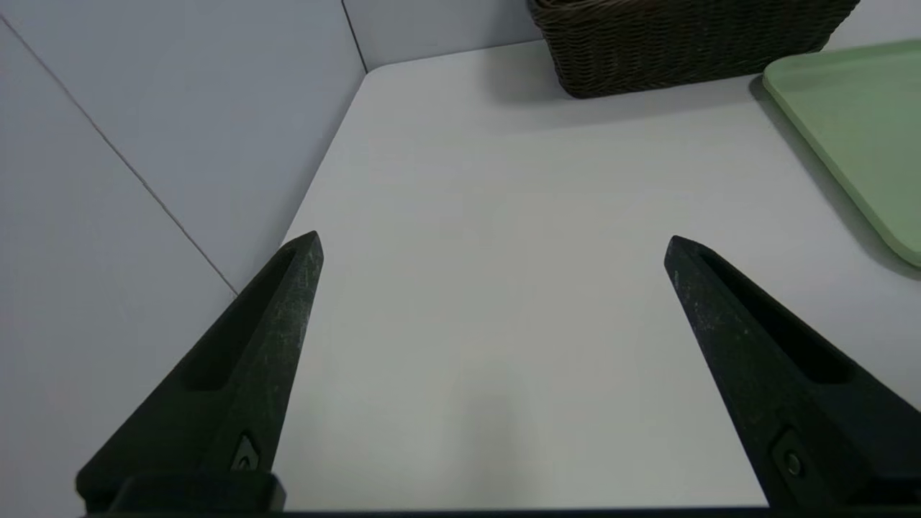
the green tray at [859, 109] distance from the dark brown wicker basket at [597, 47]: 8.3 inches.
